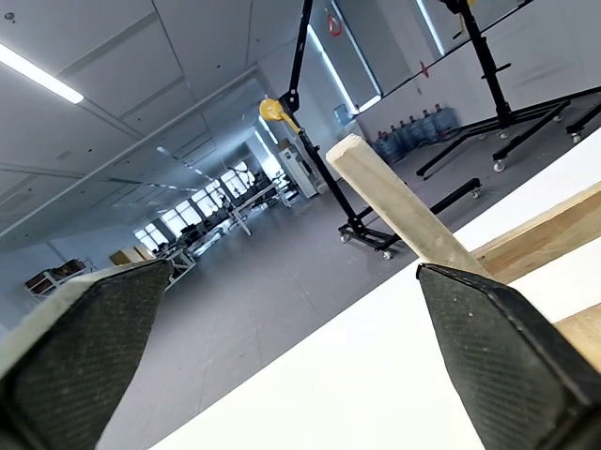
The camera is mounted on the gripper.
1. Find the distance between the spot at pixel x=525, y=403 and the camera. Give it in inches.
approx. 2.1 inches
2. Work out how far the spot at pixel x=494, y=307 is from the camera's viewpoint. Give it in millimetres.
approx. 62 millimetres
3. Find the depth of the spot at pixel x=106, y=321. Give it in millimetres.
approx. 66 millimetres
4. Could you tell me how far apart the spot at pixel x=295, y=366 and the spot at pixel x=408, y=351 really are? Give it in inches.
approx. 6.4 inches
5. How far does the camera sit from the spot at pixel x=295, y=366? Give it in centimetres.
approx. 39.9 centimetres
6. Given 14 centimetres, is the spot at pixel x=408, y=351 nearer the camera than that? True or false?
false
